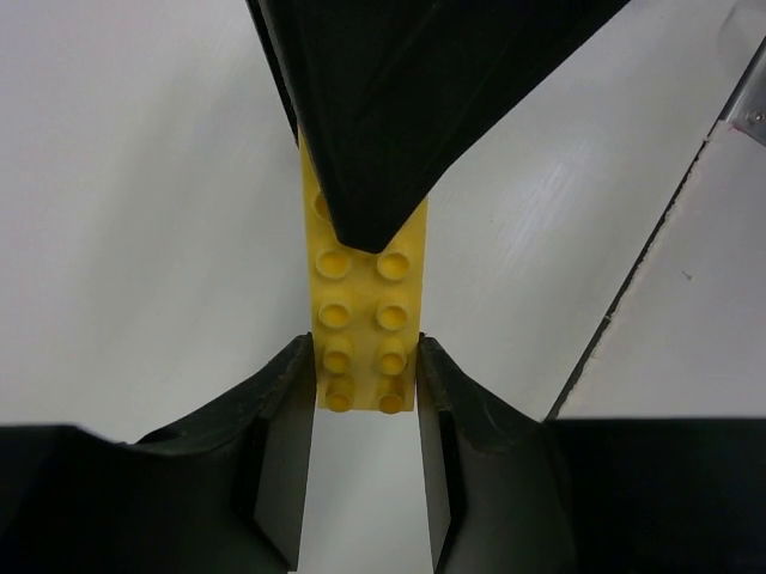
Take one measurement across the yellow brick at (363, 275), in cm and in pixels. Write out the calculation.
True size ≈ 3.0 cm
Edges: (309, 279), (421, 271)
Apparent size = √((421 − 309)² + (279 − 271)²) = 112 px
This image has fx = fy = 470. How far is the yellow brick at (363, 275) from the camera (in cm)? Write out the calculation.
Depth = focal length × true size / apparent size = 470 × 3.0 / 112 = 12.6 cm
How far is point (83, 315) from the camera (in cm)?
34.1
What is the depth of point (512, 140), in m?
0.359
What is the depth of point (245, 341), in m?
0.357
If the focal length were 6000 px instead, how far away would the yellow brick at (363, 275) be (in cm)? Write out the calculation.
Depth = focal length × true size / apparent size = 6000 × 3.0 / 112 = 160.7 cm
